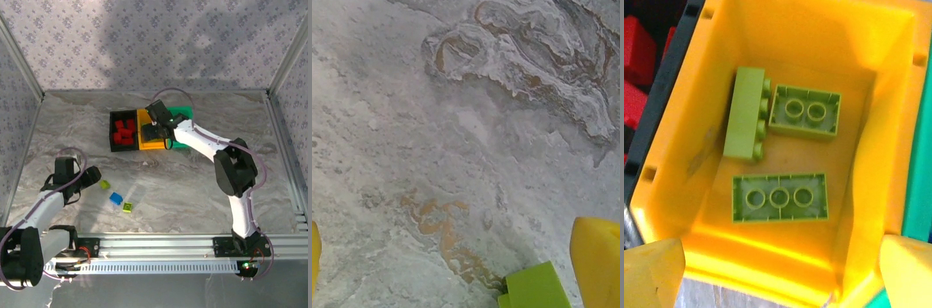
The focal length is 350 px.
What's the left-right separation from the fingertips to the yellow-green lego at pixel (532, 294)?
3.3 cm right
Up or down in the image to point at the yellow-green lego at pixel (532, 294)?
Down
